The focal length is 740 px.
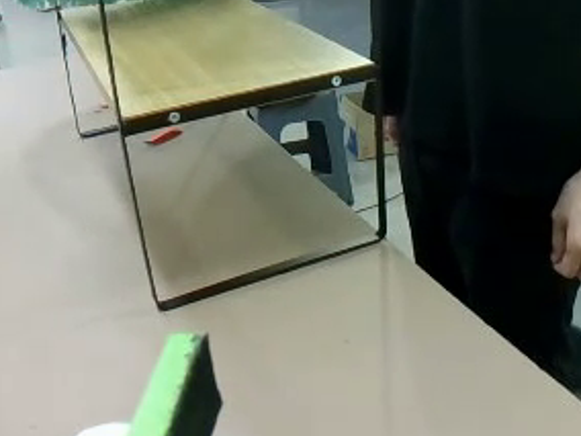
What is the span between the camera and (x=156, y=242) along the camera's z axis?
0.67 m

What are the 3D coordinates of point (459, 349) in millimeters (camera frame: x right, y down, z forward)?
(118, 95, 509)

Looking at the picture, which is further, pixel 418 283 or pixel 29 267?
pixel 29 267

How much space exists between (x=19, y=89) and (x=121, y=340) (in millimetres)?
676

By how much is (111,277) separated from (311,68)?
0.813ft

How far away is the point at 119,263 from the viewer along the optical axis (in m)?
0.64

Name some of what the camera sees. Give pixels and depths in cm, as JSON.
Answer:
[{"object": "shelf", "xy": [219, 54], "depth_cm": 61.9}]

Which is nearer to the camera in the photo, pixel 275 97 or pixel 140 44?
pixel 275 97

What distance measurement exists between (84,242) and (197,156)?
0.661 ft

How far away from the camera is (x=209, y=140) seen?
0.87 metres

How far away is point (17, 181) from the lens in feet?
2.63

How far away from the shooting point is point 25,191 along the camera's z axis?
78.1 cm

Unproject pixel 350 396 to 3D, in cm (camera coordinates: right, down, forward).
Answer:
(3.8, 11.9, 47.9)

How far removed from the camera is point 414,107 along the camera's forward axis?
0.83 m

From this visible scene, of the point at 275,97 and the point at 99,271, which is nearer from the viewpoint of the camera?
the point at 275,97

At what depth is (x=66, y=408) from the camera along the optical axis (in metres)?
0.49

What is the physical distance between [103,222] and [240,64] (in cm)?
23.0

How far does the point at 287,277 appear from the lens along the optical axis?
60.8 centimetres
